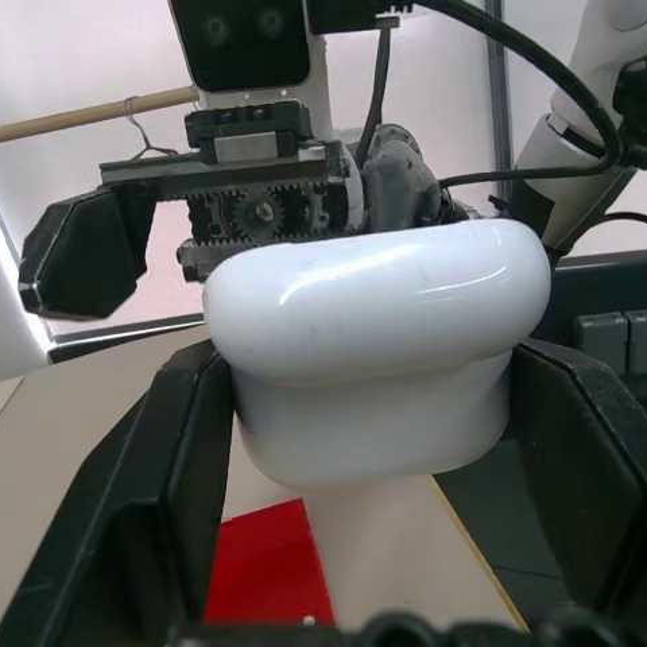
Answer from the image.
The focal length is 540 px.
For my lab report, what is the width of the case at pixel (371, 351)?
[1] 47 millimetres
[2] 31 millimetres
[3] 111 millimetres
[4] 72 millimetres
1
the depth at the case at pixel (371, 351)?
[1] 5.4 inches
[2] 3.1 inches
2
